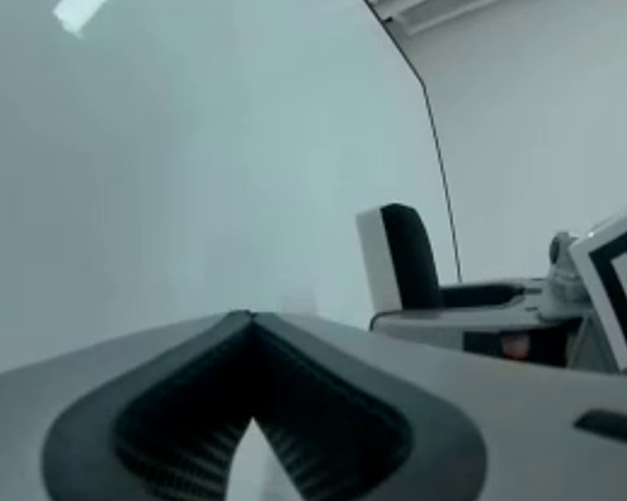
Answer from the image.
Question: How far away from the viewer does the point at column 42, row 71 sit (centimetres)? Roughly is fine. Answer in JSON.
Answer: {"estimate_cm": 12}

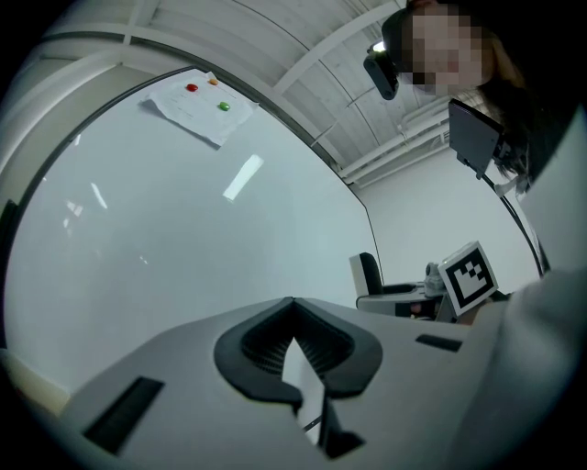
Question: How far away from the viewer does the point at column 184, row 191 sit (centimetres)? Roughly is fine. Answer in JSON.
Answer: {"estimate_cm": 16}

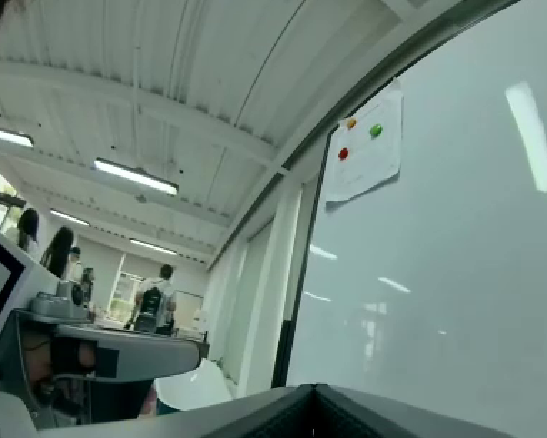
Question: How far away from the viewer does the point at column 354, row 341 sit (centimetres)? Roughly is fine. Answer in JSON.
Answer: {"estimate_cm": 24}

